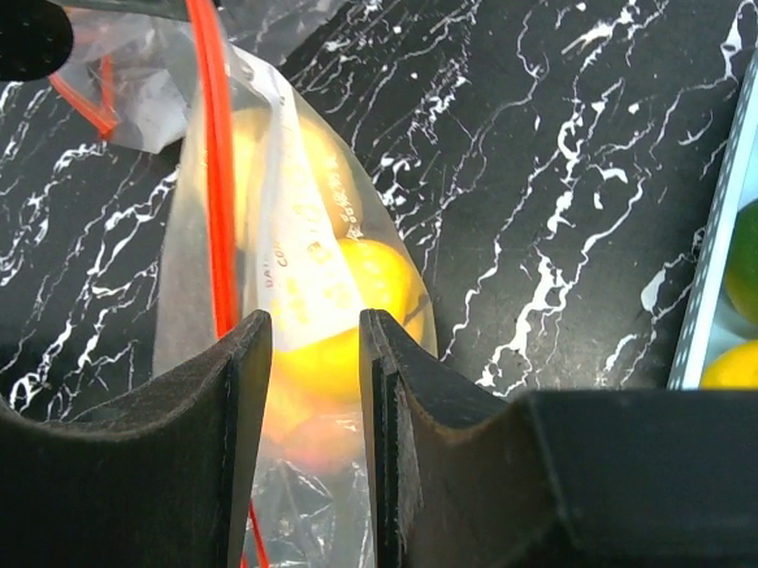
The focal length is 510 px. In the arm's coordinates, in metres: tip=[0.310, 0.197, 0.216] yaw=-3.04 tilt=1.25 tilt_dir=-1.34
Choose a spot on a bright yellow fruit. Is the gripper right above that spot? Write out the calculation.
Bright yellow fruit: at (733, 372)
Spot straight below the gripper: (439, 386)
Offset right in the image ≈ 0.145 m
Offset up in the image ≈ -0.006 m, ignoring height (the point only appears above the landing spot because of the viewpoint)
Image right, in the arm's axes = (cos(yaw), sin(yaw)) = (cos(-3.04), sin(-3.04)) = (-0.995, -0.101)
Image up, in the arm's axes = (-sin(yaw), cos(yaw)) = (0.101, -0.995)
Move = offset right * image right + offset up * image up = 0.145 * (-0.995, -0.101) + (-0.006) * (0.101, -0.995) = (-0.145, -0.009) m
New position = tip + move = (0.310, 0.197) + (-0.145, -0.009) = (0.165, 0.188) m
Length of the move = sqrt((-0.145)^2 + (-0.009)^2) = 0.145 m
Lined up (within 0.02 m)? 0.145 >= 0.02, so no
